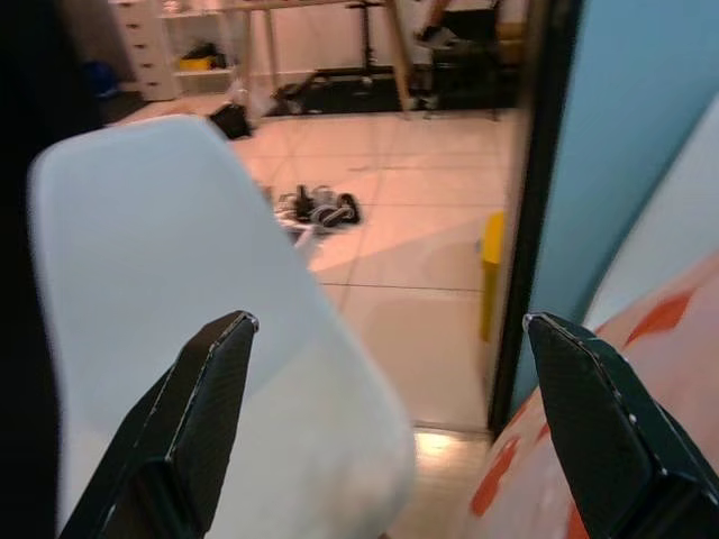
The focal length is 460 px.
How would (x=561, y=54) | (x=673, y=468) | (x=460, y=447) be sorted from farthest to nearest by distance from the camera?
(x=460, y=447)
(x=561, y=54)
(x=673, y=468)

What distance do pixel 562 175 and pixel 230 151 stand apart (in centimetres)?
48.7

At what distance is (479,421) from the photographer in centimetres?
108.5

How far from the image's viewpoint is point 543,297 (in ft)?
2.482

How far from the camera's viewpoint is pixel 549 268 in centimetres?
72.4

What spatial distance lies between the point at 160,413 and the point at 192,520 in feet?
0.061

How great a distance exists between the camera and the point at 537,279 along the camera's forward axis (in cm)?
74.0

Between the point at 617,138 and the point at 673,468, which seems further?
the point at 617,138

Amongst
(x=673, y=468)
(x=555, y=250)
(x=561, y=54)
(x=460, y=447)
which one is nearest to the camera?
(x=673, y=468)

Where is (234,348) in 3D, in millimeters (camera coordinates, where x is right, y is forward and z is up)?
(-27, 96, -17)

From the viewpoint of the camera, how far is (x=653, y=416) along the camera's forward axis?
0.072 meters

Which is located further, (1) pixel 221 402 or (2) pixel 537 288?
(2) pixel 537 288

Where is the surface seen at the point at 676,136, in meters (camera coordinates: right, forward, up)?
(0.394, 0.570, 0.164)

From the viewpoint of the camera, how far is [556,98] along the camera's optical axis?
1.901 ft

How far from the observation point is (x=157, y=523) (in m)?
0.070

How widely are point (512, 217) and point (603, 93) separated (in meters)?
0.251

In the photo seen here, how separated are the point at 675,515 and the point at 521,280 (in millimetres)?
725

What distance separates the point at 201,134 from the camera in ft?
2.273

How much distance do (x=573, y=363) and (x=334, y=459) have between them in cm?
55.5

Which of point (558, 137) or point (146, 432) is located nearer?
point (146, 432)

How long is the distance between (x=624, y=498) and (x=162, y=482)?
0.236 ft

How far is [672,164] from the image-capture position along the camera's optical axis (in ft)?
1.930

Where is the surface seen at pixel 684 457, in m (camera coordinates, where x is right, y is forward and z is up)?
(0.046, 0.065, -0.027)
